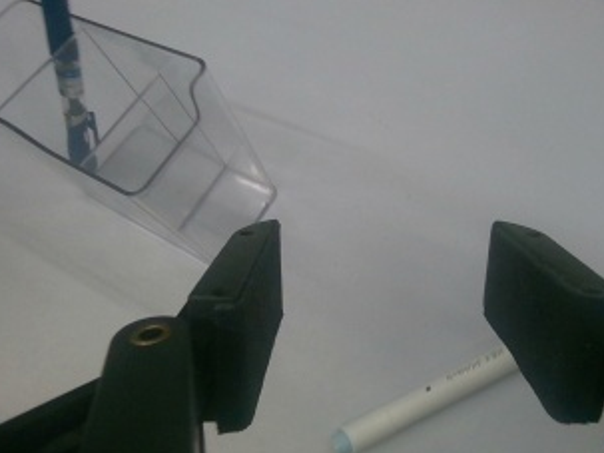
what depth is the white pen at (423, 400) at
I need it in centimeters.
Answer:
18.7 centimeters
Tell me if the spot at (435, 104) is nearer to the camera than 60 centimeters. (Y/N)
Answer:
Y
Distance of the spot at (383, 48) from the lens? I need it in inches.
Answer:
11.6 inches
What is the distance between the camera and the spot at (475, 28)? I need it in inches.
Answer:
11.1 inches
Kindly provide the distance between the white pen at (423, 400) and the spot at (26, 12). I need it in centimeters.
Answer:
26.9 centimeters
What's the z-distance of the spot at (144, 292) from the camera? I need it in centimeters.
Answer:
25.9 centimeters
